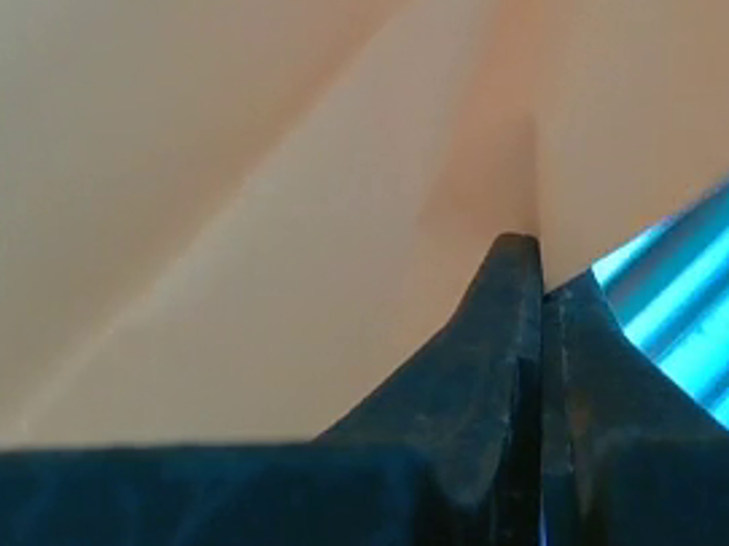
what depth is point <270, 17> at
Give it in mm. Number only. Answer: 230
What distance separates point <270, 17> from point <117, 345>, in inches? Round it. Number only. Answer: 3
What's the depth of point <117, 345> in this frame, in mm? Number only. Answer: 239
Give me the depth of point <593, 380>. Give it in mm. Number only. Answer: 93
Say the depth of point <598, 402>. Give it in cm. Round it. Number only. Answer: 9
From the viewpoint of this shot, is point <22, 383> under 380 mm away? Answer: Yes.
